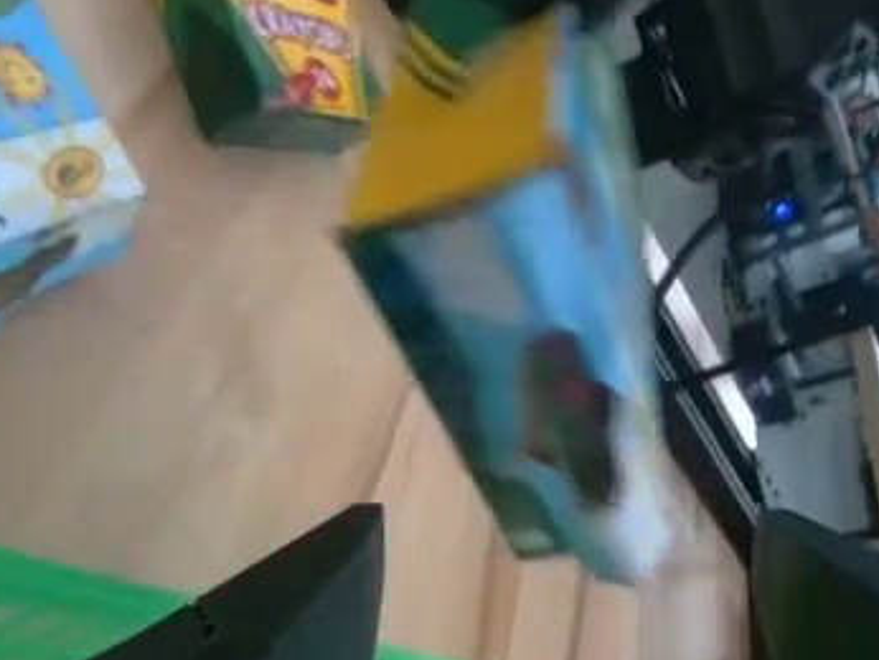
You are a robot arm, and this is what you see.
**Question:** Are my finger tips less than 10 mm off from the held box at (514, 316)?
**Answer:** no

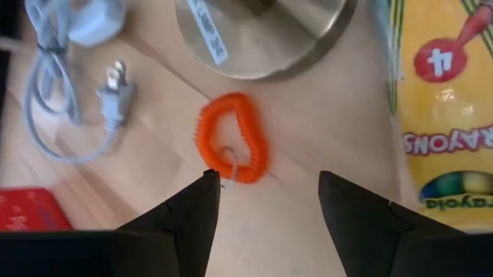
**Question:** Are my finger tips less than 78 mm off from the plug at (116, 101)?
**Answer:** no

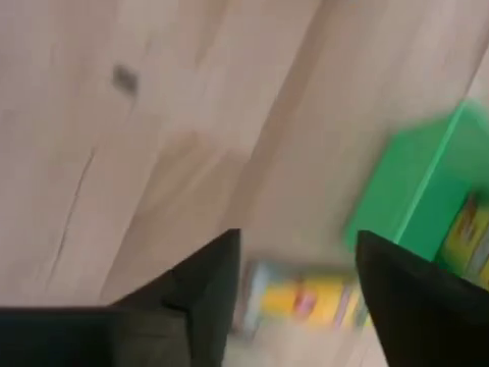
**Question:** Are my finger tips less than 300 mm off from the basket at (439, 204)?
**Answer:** yes

